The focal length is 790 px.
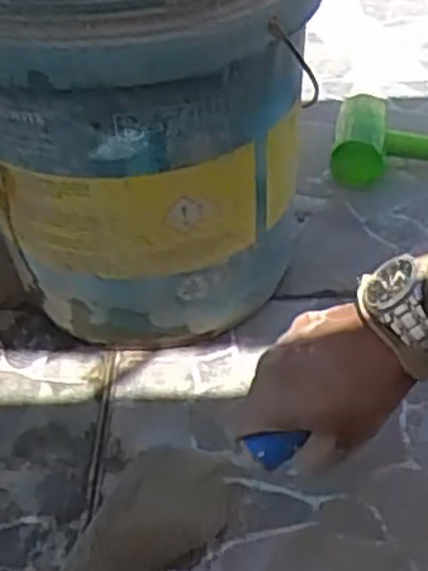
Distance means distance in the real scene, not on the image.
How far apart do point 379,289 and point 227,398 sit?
0.803ft

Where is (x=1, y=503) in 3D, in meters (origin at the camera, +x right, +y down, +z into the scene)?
(-0.159, 0.164, 0.607)

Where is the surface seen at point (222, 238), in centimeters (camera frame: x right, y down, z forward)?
(0.7, -3.8, 63.8)

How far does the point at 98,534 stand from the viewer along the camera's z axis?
530 millimetres

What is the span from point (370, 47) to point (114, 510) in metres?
0.752

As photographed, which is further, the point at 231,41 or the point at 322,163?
the point at 322,163

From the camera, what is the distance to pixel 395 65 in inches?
39.99

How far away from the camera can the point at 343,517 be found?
57.4 centimetres

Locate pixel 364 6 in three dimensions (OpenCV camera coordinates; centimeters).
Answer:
(21.9, -40.6, 114.4)

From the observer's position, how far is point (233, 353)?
697 millimetres

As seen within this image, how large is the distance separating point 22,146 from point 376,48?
636 millimetres

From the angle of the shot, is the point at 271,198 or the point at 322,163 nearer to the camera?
the point at 271,198

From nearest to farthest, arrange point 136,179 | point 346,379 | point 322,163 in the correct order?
1. point 346,379
2. point 136,179
3. point 322,163

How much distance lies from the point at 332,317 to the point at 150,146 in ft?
0.576

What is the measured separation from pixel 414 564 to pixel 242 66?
0.363 meters

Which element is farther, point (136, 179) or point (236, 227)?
point (236, 227)

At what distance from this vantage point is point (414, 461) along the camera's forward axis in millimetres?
601

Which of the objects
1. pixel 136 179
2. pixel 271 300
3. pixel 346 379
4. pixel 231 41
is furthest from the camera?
pixel 271 300

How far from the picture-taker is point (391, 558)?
21.65 inches

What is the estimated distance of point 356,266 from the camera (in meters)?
0.769

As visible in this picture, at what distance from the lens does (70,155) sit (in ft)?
1.827

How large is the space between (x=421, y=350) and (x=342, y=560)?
0.645ft

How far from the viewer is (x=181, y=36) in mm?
497
